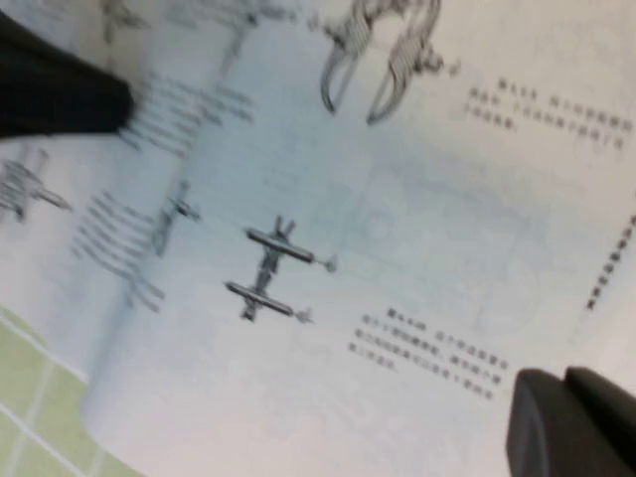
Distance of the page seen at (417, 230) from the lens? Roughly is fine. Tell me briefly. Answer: 19 centimeters from the camera.
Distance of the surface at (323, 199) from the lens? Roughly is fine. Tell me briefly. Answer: 21 centimeters from the camera.
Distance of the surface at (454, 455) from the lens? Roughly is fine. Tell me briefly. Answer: 19 centimeters from the camera.
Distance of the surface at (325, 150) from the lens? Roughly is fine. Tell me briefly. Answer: 21 centimeters from the camera.
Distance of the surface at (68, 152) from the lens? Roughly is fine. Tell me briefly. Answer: 26 centimeters from the camera.
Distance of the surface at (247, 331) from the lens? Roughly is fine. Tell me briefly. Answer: 22 centimeters from the camera.
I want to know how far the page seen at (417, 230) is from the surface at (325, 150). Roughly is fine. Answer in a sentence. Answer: I get 4 centimeters.
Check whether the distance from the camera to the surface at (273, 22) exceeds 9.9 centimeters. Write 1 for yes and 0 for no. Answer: 1
